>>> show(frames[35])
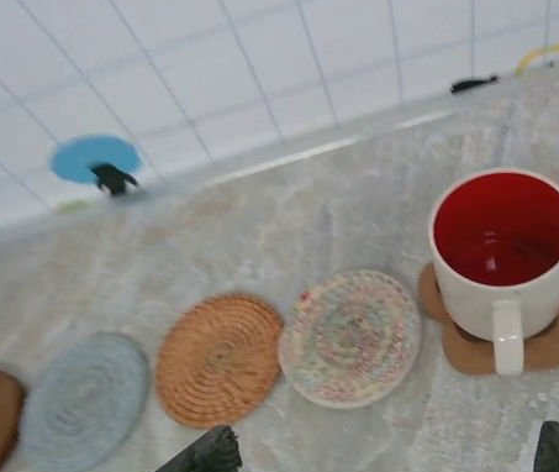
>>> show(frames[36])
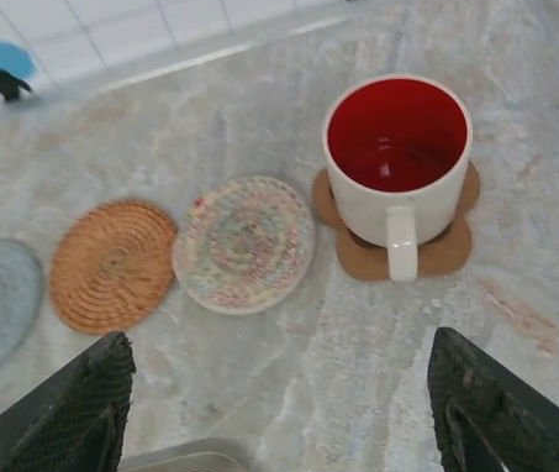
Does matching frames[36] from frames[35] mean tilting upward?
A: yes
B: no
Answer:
B
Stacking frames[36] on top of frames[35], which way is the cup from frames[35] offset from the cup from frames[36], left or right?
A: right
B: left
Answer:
A
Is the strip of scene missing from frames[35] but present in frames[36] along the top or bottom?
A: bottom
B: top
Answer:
A
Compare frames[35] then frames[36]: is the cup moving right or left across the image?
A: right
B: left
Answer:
B
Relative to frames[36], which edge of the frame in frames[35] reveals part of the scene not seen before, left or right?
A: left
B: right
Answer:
A
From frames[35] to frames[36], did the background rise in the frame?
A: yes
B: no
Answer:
A
